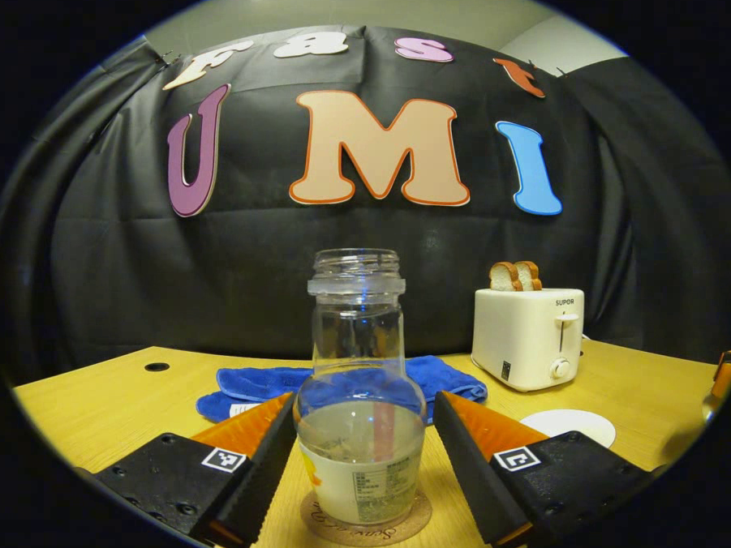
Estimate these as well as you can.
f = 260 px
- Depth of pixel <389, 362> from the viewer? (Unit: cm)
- About 10.3 cm.
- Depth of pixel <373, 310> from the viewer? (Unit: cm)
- About 10.0 cm.
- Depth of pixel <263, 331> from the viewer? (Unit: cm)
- About 49.1 cm.
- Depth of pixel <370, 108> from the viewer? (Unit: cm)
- About 45.6 cm.
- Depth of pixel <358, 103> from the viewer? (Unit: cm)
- About 44.7 cm.
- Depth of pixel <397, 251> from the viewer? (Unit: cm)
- About 46.6 cm.
